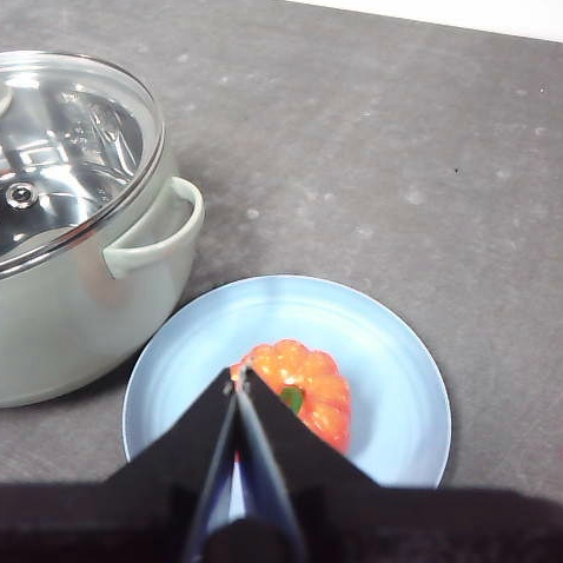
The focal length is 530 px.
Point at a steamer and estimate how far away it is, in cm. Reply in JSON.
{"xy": [30, 304], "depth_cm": 28.2}
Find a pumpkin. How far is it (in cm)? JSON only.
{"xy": [313, 388], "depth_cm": 29.9}
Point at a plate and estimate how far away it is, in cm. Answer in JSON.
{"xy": [393, 375], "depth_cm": 35.7}
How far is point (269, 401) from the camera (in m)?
0.108
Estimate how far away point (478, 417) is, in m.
0.341
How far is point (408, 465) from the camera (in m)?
0.318
